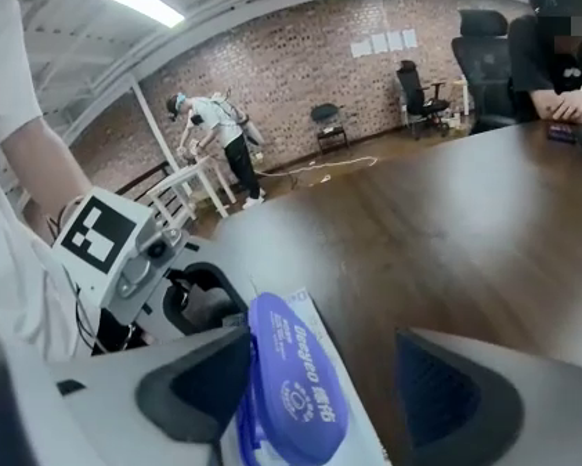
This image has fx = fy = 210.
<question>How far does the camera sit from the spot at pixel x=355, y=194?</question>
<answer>about 14.4 inches</answer>
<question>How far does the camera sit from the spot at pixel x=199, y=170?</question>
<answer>about 89.0 inches</answer>
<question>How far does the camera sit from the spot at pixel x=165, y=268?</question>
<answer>about 7.2 inches</answer>
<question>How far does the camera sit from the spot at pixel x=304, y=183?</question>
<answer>about 108.2 inches</answer>
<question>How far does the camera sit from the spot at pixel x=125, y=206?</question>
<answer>about 6.7 inches</answer>
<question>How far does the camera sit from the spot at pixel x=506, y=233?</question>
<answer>about 6.7 inches</answer>
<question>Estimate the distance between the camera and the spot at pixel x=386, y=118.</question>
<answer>about 123.4 inches</answer>
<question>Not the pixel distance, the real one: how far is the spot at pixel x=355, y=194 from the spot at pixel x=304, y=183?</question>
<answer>about 96.8 inches</answer>
